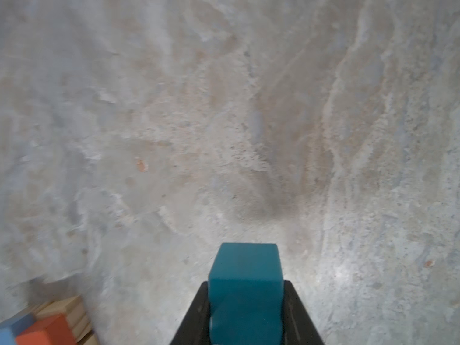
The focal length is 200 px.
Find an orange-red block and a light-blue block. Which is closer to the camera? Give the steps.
Orange-red block: pixel (51, 331), depth ≈ 14.9 cm
Light-blue block: pixel (246, 277), depth ≈ 7.8 cm
Depths: 7.8 < 14.9
Answer: light-blue block
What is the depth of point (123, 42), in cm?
14.1
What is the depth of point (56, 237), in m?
0.171
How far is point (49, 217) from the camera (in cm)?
16.9
